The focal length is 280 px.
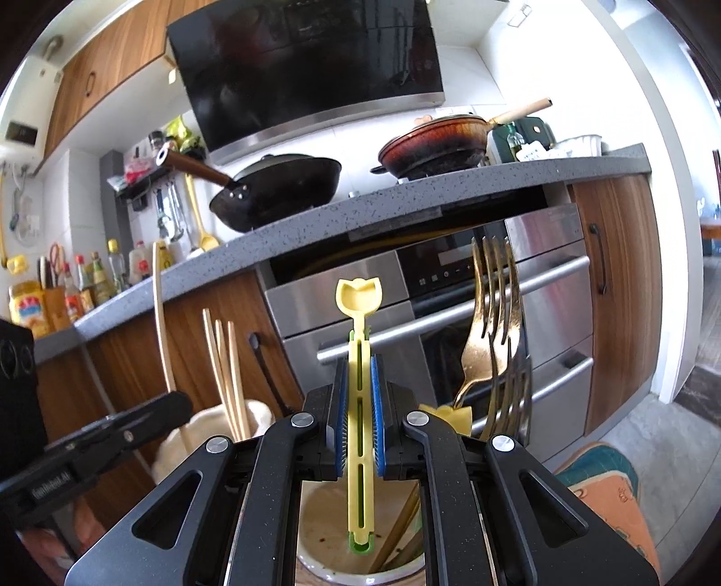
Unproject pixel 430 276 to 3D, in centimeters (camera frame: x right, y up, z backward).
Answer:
(10.3, 3.2, -40.2)

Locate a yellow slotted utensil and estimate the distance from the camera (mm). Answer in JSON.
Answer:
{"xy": [359, 383], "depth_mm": 115}

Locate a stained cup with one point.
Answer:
(325, 519)

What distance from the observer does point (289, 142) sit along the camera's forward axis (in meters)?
0.872

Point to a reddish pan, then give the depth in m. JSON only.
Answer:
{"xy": [437, 144], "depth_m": 0.554}

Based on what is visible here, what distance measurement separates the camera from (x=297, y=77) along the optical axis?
69.0 cm

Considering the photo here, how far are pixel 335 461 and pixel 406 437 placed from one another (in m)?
0.022

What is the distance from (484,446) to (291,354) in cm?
36.3

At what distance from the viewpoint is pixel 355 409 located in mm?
106

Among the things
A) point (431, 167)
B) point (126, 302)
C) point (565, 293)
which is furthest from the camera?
point (431, 167)

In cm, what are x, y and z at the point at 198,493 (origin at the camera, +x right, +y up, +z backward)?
(-3.8, -4.6, -4.4)

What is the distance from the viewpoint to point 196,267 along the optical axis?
13.55 inches

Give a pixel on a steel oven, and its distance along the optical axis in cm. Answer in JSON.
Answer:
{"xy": [496, 316], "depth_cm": 10.7}

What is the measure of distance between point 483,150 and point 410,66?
0.480 m

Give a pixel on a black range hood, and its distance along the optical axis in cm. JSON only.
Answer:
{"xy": [307, 68], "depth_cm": 67.4}

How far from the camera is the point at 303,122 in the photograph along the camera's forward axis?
806 millimetres

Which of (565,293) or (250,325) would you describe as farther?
(565,293)

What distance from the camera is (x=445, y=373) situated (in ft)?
1.408

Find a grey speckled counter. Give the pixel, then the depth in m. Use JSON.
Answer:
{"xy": [406, 199], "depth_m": 0.353}

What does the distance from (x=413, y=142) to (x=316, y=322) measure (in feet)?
1.534

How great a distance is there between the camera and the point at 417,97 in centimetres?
81.2

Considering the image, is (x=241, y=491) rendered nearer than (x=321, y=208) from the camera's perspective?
Yes

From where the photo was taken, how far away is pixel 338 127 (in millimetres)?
874
